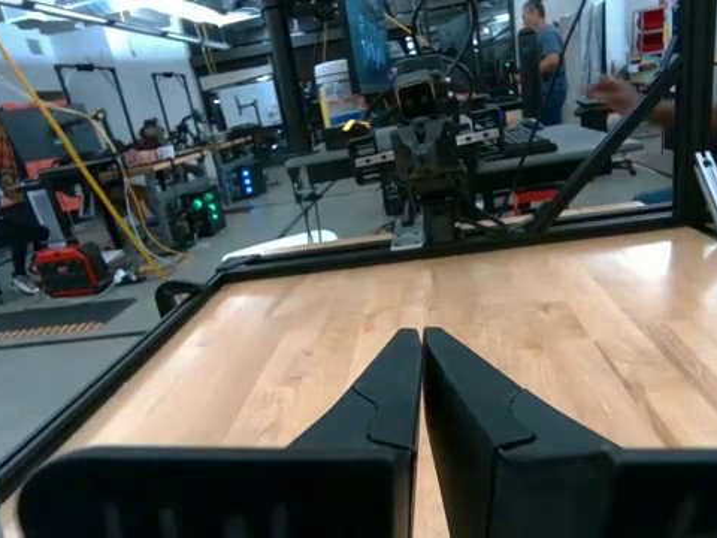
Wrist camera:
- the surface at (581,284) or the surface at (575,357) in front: The surface at (575,357).
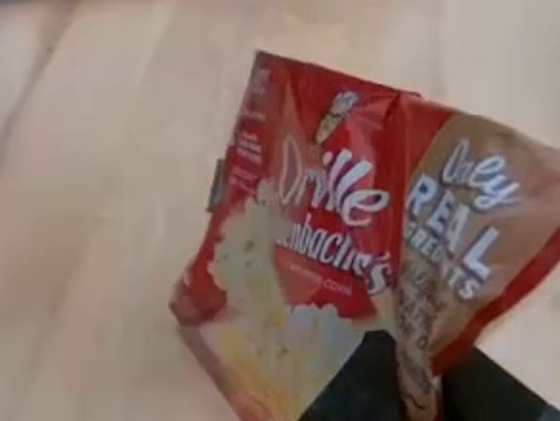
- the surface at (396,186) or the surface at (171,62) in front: The surface at (396,186).
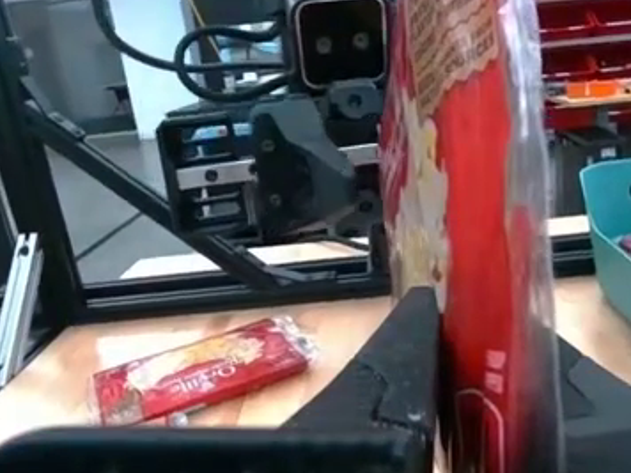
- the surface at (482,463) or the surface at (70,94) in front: The surface at (482,463).
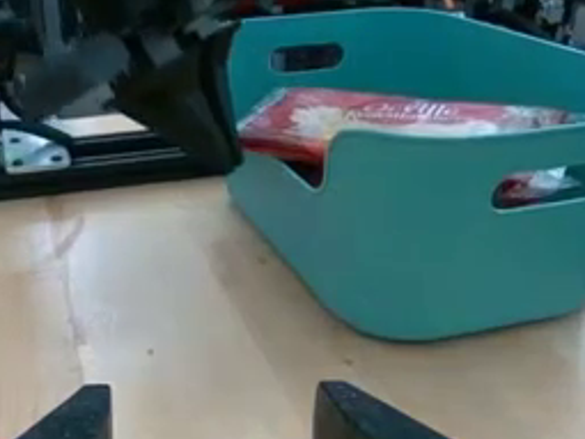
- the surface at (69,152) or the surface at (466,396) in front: The surface at (466,396).
